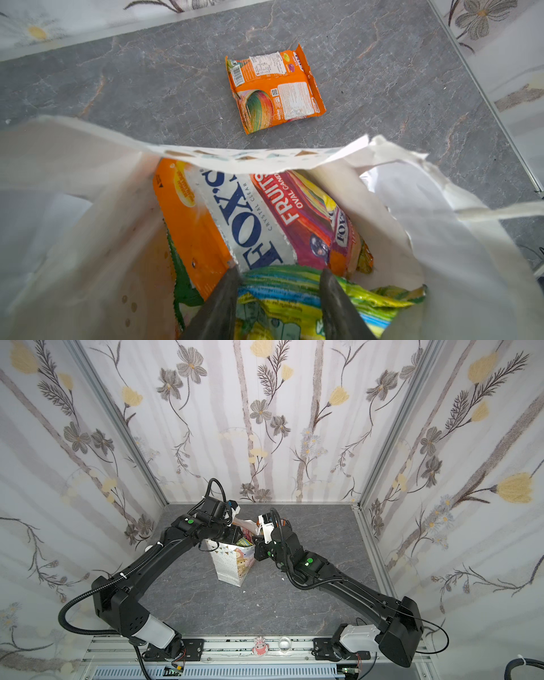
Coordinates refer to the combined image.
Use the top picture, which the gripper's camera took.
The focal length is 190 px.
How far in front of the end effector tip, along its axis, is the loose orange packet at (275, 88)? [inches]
11 in
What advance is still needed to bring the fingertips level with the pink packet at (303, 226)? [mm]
31 mm
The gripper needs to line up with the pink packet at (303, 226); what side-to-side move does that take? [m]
0.02 m to the right
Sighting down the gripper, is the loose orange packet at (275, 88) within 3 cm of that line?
nope
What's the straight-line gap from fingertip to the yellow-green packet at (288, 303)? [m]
0.01 m
